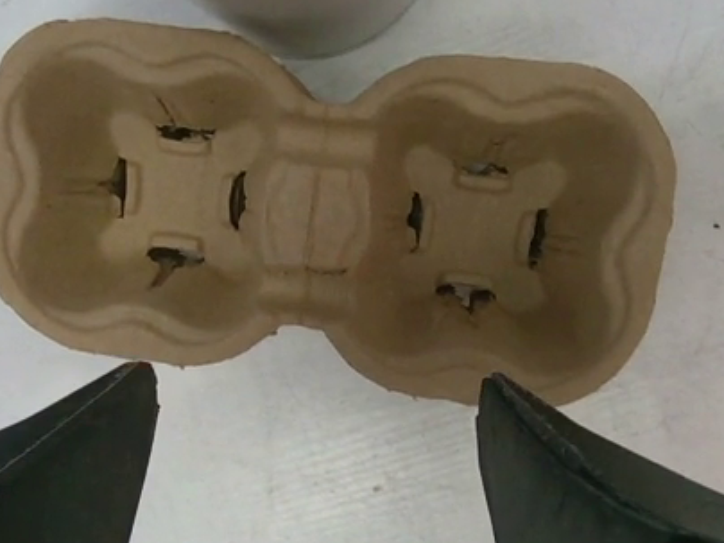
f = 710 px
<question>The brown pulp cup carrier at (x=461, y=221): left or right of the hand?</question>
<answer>right</answer>
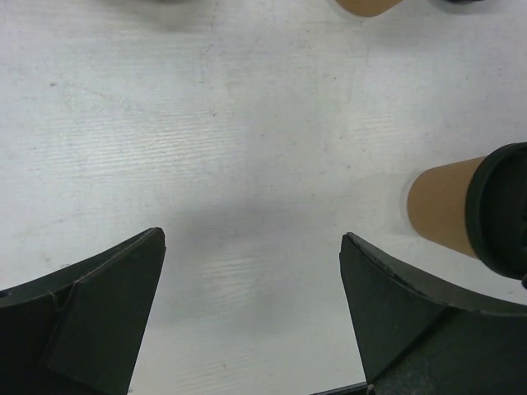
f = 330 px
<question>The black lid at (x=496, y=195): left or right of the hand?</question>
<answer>right</answer>
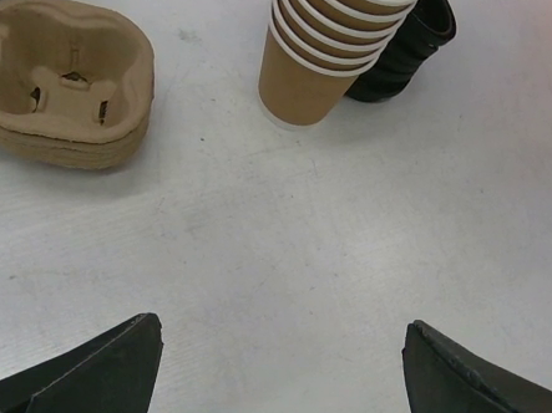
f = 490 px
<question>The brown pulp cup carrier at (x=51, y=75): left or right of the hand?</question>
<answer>left</answer>
